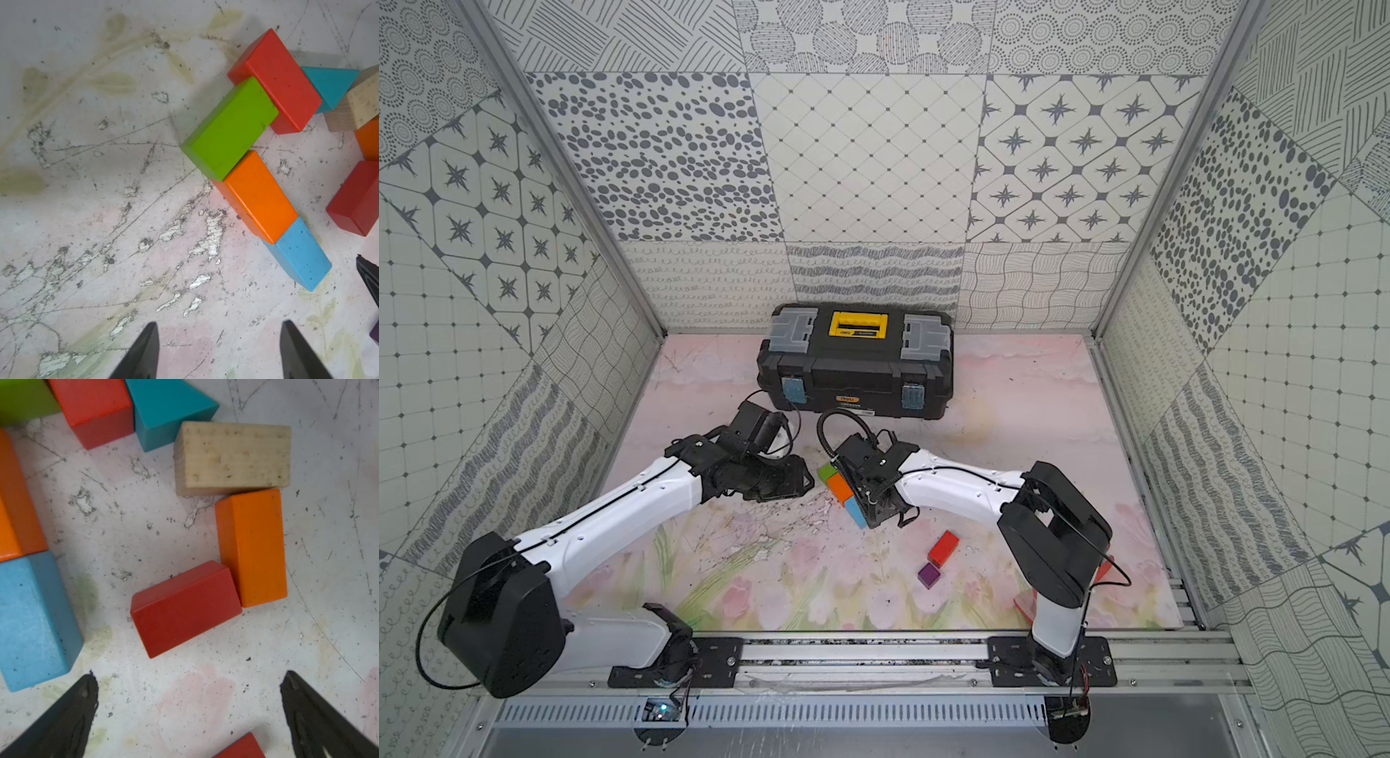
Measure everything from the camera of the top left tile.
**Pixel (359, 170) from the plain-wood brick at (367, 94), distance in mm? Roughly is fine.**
It comes to 67 mm.

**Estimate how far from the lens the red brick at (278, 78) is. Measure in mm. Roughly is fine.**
160 mm.

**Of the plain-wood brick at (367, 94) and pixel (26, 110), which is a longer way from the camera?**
The plain-wood brick at (367, 94) lies farther out.

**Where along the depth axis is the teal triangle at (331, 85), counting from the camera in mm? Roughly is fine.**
Maybe 171 mm.

